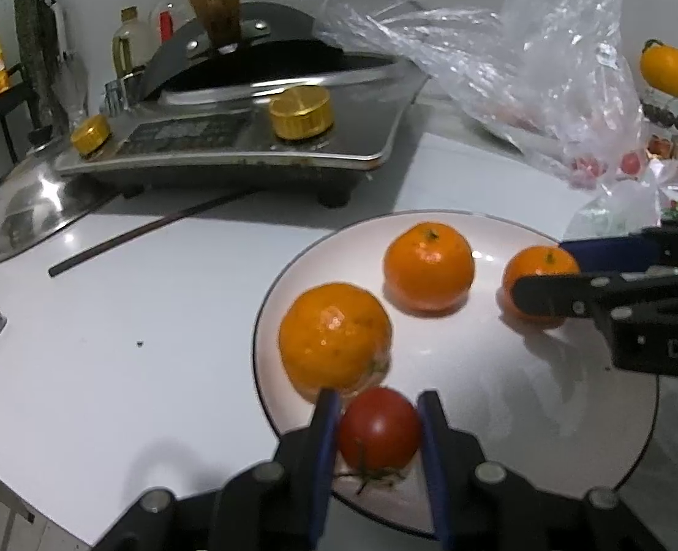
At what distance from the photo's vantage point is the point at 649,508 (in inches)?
3.60

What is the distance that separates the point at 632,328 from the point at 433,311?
11.0 cm

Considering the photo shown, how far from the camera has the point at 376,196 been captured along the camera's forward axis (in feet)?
0.990

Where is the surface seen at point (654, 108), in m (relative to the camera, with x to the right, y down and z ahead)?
(0.495, -0.292, 0.402)

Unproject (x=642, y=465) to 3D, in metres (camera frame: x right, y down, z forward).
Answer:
(0.130, 0.080, 0.107)

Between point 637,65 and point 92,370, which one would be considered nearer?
point 92,370

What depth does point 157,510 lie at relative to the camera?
60mm

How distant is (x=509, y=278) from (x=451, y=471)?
0.117 metres

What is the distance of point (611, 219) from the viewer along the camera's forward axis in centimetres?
22.5

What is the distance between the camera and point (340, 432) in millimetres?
104

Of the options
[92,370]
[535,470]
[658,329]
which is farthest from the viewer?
[92,370]

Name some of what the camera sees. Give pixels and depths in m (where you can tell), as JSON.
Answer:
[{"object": "small red tomato", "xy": [380, 428], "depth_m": 0.099}, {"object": "dark chopstick", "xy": [120, 240], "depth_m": 0.277}, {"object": "steel lid", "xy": [23, 213]}, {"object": "white plate", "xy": [531, 434], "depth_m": 0.126}]

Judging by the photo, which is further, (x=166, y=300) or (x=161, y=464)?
(x=166, y=300)

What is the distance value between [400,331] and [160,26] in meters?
0.663

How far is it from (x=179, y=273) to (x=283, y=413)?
153mm

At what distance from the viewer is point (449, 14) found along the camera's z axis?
394 millimetres

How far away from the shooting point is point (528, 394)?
14.2cm

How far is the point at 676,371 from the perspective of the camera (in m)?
0.069
